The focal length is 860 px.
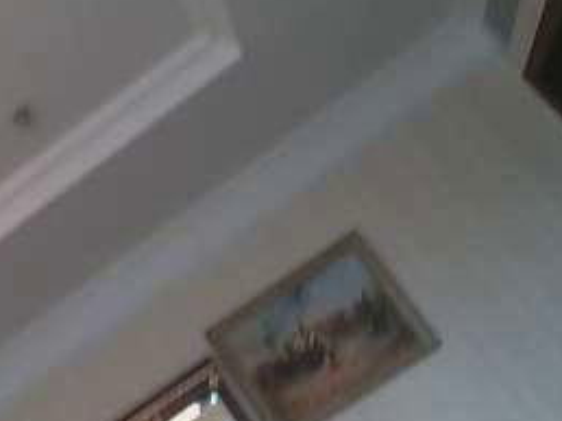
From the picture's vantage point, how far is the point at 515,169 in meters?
3.856

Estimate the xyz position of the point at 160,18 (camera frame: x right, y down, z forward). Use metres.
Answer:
(-0.400, -0.630, 2.827)

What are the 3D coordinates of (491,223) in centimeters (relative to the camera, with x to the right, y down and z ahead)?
(85.5, 6.3, 380.4)

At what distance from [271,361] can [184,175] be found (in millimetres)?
892

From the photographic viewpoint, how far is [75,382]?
383.3 centimetres

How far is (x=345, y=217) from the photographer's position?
389.4 cm

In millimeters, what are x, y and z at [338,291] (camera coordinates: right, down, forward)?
(238, 353, 3800)

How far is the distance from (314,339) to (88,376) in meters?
1.047

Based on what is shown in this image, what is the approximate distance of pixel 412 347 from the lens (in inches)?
145.36

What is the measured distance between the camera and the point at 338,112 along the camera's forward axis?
399.6 centimetres

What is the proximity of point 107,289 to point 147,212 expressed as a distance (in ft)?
1.650

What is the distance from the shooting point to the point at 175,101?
3.065 m

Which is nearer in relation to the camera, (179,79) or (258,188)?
(179,79)

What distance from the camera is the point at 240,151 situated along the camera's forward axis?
148.16 inches

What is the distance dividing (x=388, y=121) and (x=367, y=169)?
0.240m

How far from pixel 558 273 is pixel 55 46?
224.9cm

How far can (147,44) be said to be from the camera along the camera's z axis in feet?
9.497

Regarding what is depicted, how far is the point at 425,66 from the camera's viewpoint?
403.6cm

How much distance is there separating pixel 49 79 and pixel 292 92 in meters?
1.205

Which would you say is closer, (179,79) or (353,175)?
(179,79)
